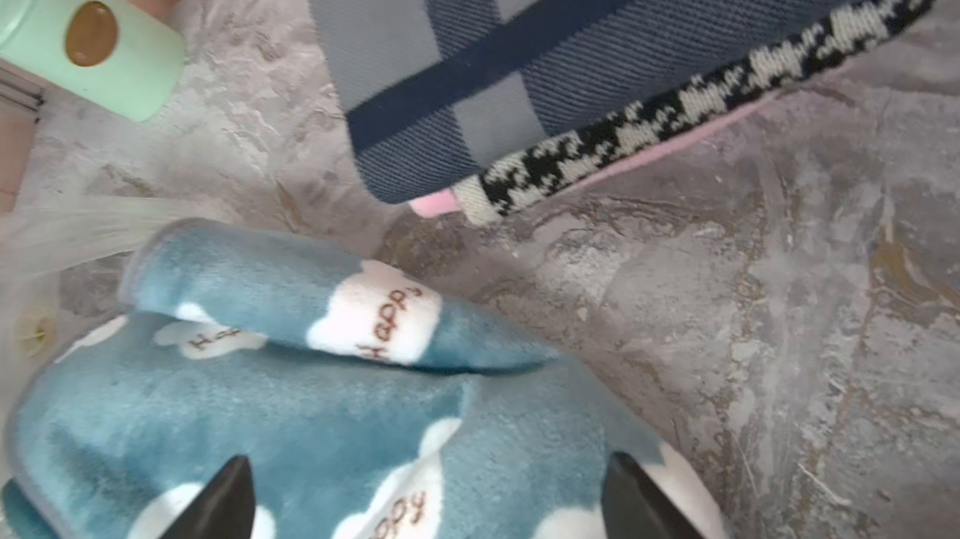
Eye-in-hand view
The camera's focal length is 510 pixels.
Q1. sideways offset the blue cloth located at 429,436 vs gripper
A1. Left: 0.3 centimeters.

Q2. How much does the wrist need to advance for the fingertips to be even with the blue cloth located at 429,436?
A2. 7.5 centimeters.

